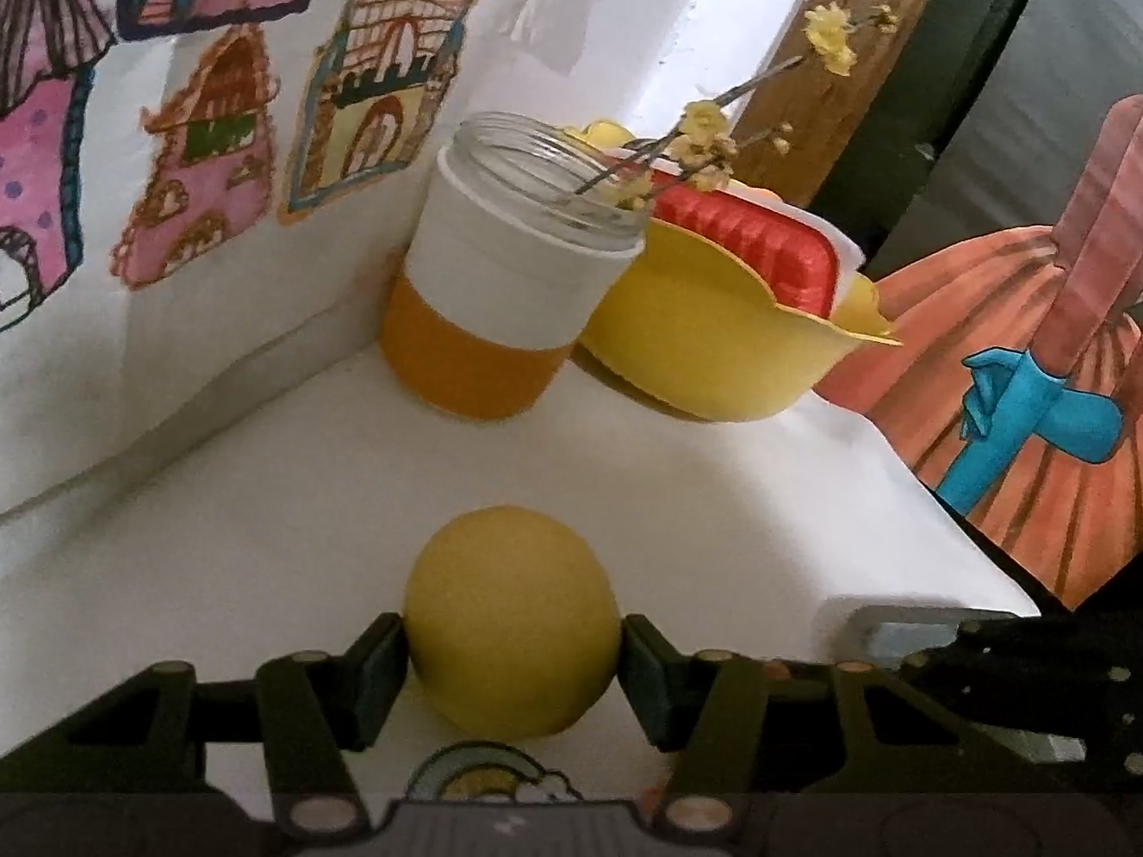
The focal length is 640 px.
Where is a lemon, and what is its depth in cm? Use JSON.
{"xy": [512, 621], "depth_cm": 12.9}
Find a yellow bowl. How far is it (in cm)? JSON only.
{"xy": [689, 326], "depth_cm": 26.7}
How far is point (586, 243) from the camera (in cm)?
20.3
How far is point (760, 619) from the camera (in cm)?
24.7
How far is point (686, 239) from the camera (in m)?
0.232
